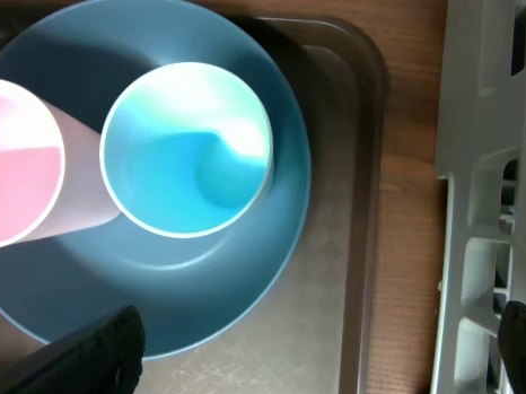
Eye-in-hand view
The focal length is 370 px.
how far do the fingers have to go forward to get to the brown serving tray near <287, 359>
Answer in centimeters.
10.1 cm.
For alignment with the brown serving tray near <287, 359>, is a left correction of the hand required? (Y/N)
Y.
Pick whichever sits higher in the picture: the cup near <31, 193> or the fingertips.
The cup near <31, 193>.
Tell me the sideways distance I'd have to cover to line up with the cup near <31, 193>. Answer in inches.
5.7 in to the left.
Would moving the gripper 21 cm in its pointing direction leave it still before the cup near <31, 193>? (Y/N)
N.
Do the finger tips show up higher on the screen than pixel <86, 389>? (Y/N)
Y.
